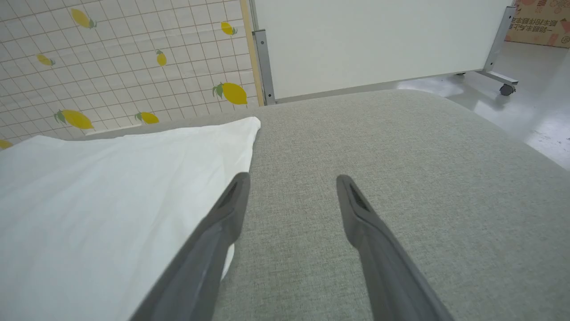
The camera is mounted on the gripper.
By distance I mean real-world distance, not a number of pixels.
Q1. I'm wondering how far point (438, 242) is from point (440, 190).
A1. Around 5.4 centimetres, point to point.

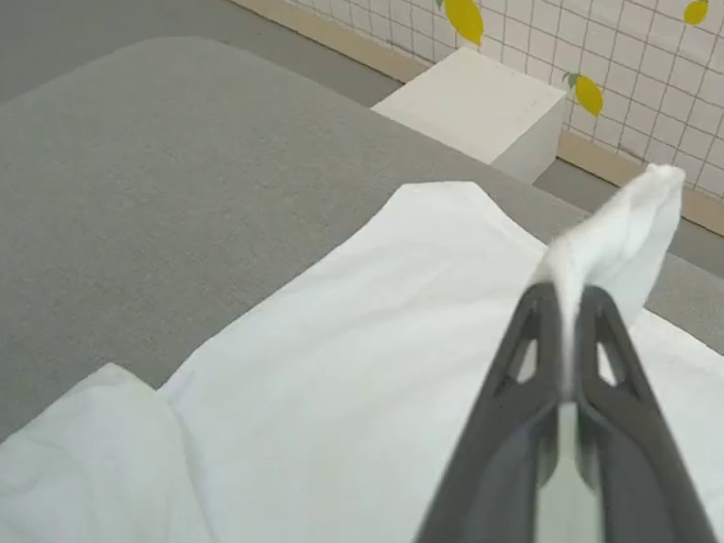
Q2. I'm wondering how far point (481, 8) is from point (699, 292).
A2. Around 73.5 centimetres, point to point.

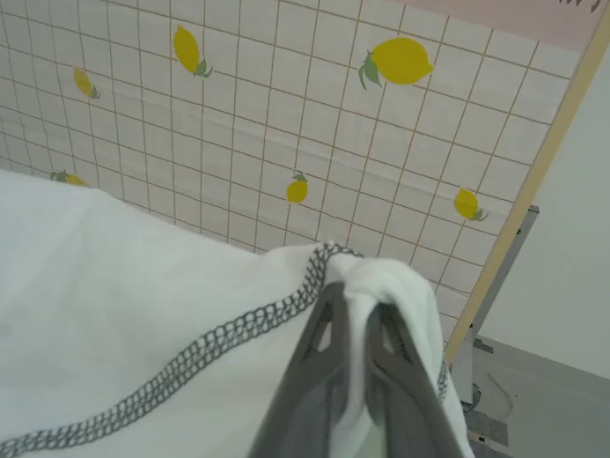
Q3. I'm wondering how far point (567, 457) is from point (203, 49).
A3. Around 88.1 centimetres, point to point.

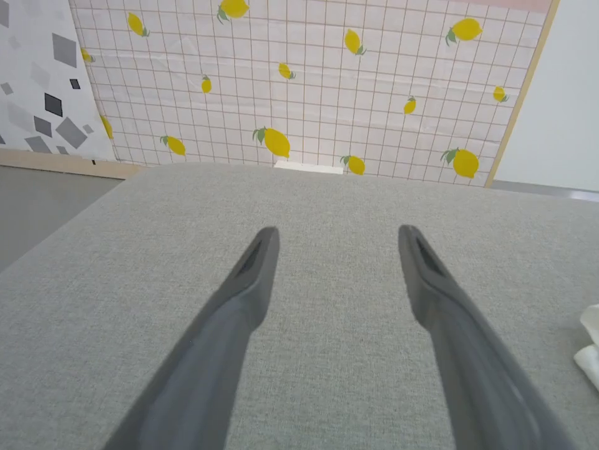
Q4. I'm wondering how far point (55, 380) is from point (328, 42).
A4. Around 84.9 centimetres, point to point.

